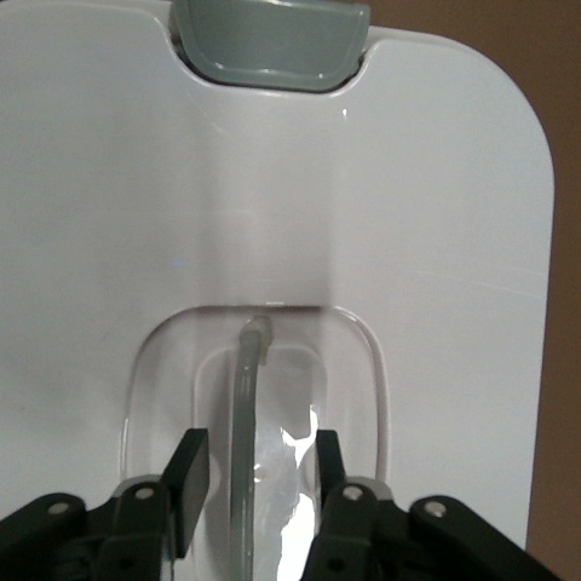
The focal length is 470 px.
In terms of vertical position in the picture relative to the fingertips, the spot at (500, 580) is further down.
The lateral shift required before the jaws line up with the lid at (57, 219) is 6.5 cm left.
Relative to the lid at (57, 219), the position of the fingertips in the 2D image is lower.
